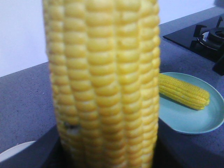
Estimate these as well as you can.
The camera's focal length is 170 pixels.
excess range of the green plate near column 189, row 122 relative to the point at column 154, row 162 ... 28cm
excess range of the point at column 180, row 67 relative to the point at column 53, row 153 ... 48cm
excess range of the point at column 45, row 132 relative to the point at column 58, row 107 ... 31cm
excess range of the black gas hob near column 199, row 35 relative to the point at column 75, row 152 ... 61cm
the point at column 12, row 161 z distance from camera ... 6cm
d(the green plate near column 189, row 122, the point at column 12, row 161) ... 37cm
